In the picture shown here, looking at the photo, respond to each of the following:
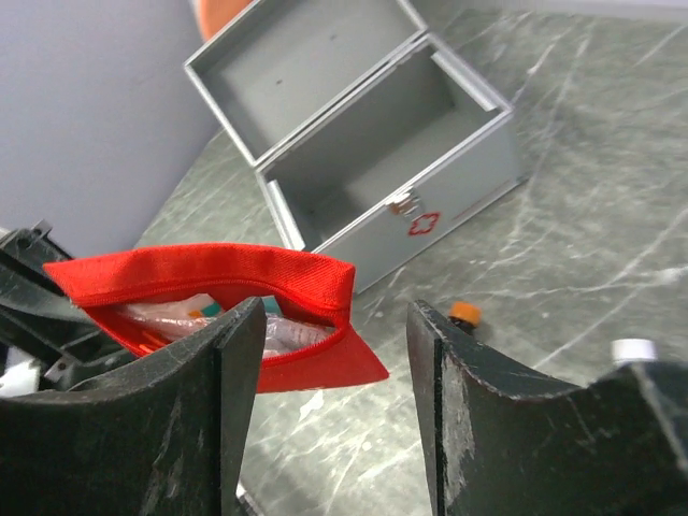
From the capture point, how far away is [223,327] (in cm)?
11.5

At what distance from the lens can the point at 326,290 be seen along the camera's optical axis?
220 millimetres

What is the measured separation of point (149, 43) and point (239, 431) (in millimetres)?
756

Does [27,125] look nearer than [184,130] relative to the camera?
Yes

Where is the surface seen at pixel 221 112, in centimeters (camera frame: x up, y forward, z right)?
(17.6, 52.1, -16.1)

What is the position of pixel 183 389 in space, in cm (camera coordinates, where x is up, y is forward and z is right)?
(-2.5, 7.7, -3.1)

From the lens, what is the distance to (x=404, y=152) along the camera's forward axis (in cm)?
56.3

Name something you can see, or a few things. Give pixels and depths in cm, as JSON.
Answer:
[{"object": "grey case", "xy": [377, 160], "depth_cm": 57.3}]

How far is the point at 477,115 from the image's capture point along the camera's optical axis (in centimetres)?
49.0

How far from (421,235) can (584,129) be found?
0.21 m

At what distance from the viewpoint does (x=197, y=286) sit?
9.27 inches

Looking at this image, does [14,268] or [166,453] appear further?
[14,268]

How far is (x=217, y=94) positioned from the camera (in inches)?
21.21

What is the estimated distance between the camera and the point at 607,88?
0.47 metres

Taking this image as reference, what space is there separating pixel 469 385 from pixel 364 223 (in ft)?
1.13

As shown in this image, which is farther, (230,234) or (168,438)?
(230,234)

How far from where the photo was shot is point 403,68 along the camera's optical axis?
0.48 metres

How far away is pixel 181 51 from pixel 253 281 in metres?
0.66
